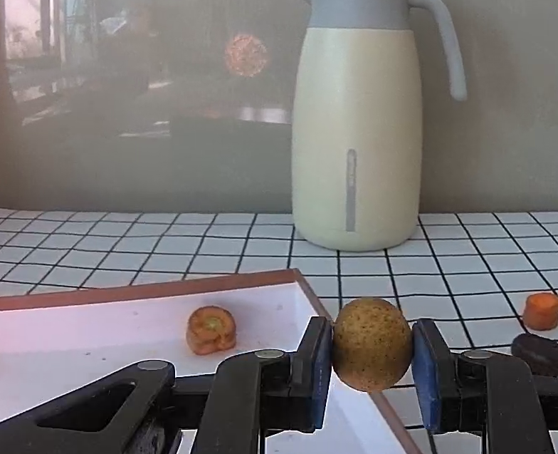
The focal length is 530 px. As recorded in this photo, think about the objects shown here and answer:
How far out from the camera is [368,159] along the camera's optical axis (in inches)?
19.04

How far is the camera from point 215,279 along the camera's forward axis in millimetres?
379

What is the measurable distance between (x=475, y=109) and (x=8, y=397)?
56.1 centimetres

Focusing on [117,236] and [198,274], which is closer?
[198,274]

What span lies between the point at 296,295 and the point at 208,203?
31.0 centimetres

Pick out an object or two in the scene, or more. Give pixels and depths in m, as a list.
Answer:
- brown-green kiwi [371, 342]: 0.135 m
- white box [53, 353]: 0.360 m

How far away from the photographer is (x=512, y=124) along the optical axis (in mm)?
592

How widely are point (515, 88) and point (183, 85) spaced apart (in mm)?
399

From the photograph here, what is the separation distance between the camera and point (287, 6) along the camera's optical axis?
577 mm

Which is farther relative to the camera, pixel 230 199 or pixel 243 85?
pixel 230 199

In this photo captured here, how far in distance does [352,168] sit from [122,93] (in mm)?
323

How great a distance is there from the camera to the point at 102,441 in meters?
0.073

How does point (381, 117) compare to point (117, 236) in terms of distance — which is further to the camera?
point (117, 236)

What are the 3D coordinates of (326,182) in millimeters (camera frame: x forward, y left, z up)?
(501, -44, 41)

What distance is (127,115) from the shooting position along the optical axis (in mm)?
641

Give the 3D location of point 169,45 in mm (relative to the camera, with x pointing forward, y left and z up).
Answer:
(606, 137, 213)

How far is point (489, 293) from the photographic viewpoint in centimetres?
42.7

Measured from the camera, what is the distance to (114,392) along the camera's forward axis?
0.094 m
